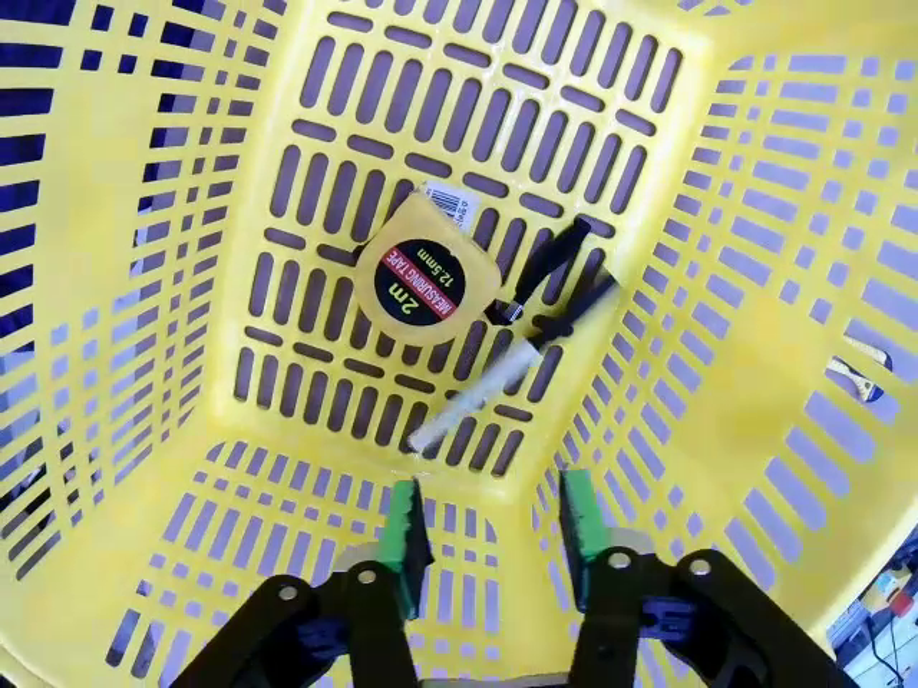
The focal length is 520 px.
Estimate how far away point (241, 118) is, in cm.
19.3
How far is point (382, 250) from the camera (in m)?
0.22
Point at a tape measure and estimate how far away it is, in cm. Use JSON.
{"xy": [428, 280], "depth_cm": 22.3}
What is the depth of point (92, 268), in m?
0.14
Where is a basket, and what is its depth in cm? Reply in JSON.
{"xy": [208, 409], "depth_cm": 26.4}
